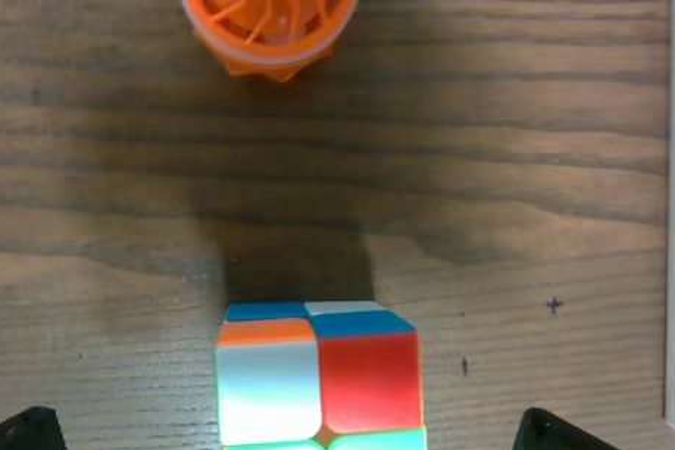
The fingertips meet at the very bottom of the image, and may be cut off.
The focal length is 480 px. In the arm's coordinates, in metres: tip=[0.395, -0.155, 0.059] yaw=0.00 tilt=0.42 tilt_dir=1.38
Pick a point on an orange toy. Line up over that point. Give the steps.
Orange toy: pixel (268, 36)
Where the gripper would land: (270, 406)
Gap right in the picture: about 0.000 m
Gap up in the picture: about 0.097 m
Picture right, in the arm's axes = (cos(yaw), sin(yaw)) = (cos(0.00), sin(0.00)) = (1.000, 0.000)
Picture up, in the arm's axes = (-sin(yaw), cos(yaw)) = (0.000, 1.000)
Move = gap right * picture right + gap up * picture up = 0.000 * (1.000, 0.000) + 0.097 * (0.000, 1.000) = (0.000, 0.097) m
Target = tip + move = (0.395, -0.155) + (0.000, 0.097) = (0.395, -0.058) m
Distance to move = sqrt(0.000^2 + 0.097^2) = 0.097 m
Already lined up (within 0.02 m)? 0.097 >= 0.02, so no
